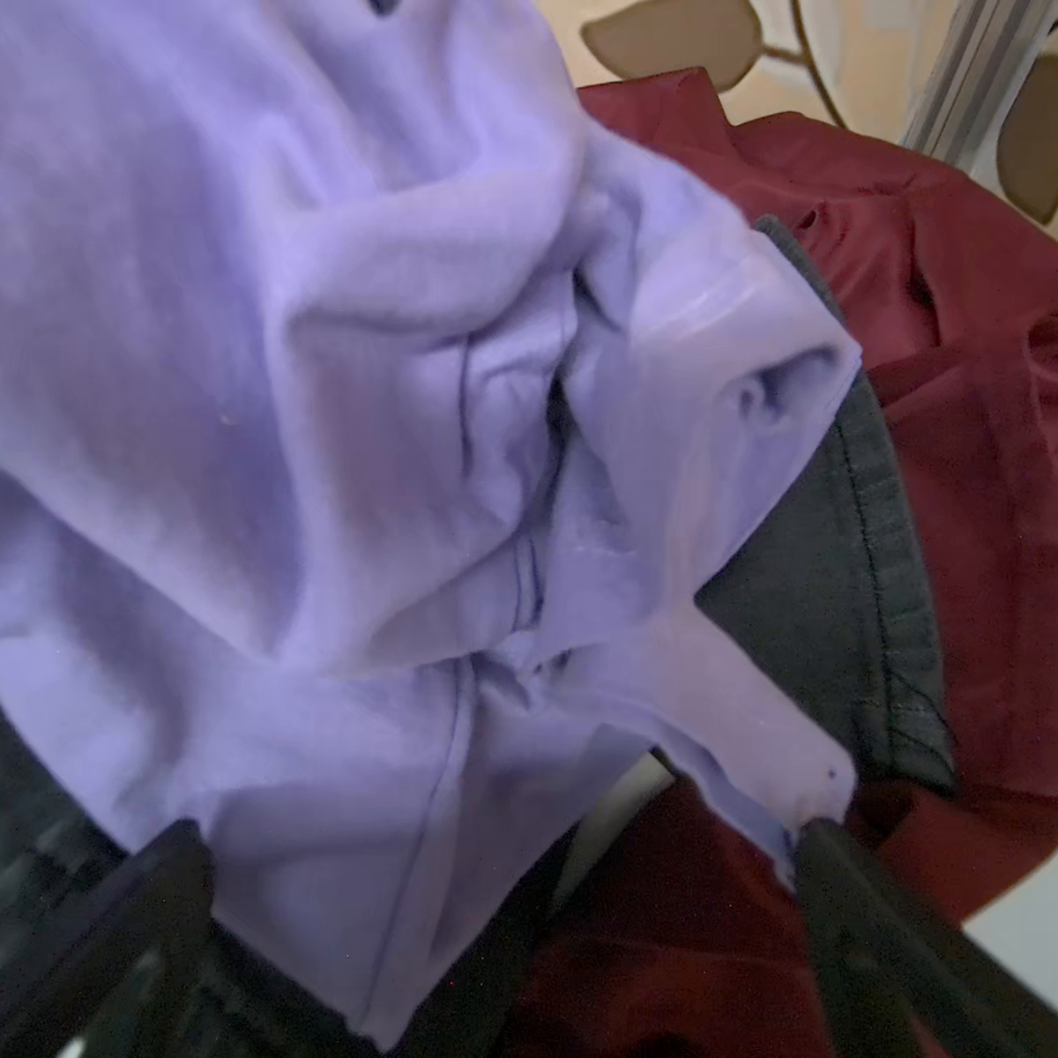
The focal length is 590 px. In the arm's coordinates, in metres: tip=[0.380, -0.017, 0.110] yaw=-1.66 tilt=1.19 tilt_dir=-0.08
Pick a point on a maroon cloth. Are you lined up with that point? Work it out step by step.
Maroon cloth: at (1009, 424)
Going straight down, the gripper lands at: (498, 897)
Error right in the image ≈ 0.148 m
Error up in the image ≈ 0.104 m
Image right, in the arm's axes = (cos(yaw), sin(yaw)) = (cos(-1.66), sin(-1.66)) = (-0.089, -0.996)
Image up, in the arm's axes = (-sin(yaw), cos(yaw)) = (0.996, -0.089)
Move = error right × image right + error up × image up = 0.148 × (-0.089, -0.996) + 0.104 × (0.996, -0.089) = (0.090, -0.157) m
New position = tip + move = (0.380, -0.017) + (0.090, -0.157) = (0.470, -0.174) m
Distance to move = √(0.090² + (-0.157)²) = 0.181 m
Lined up (within 0.02 m)? 0.181 ≥ 0.02, so no
